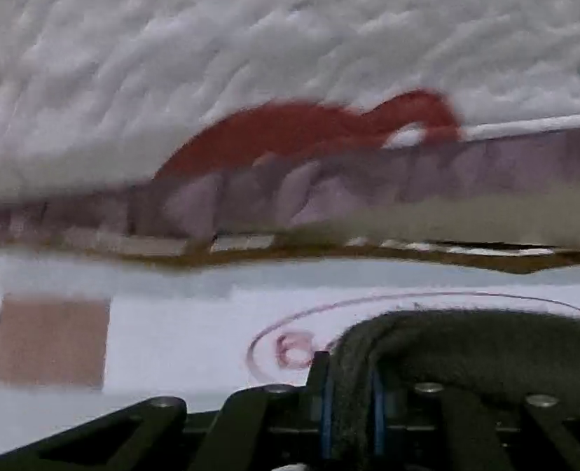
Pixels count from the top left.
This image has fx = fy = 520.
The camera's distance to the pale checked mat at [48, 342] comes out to 26 cm.
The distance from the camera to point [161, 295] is 30 cm.
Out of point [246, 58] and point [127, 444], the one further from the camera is point [246, 58].
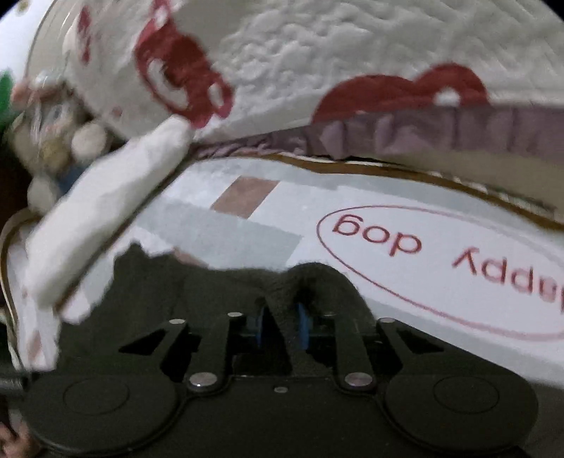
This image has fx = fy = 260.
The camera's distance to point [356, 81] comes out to 20 cm.
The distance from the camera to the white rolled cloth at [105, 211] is 34 cm.
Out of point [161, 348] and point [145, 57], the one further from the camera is point [145, 57].
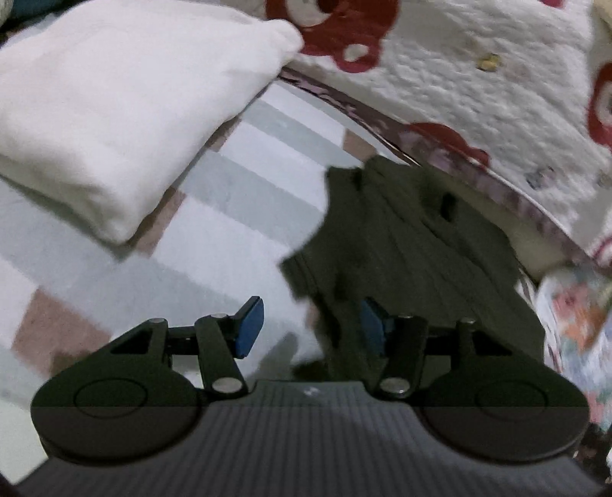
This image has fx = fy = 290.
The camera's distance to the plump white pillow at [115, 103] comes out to 14 cm.
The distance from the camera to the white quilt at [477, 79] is 36 cm.
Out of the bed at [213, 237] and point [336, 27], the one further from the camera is point [336, 27].
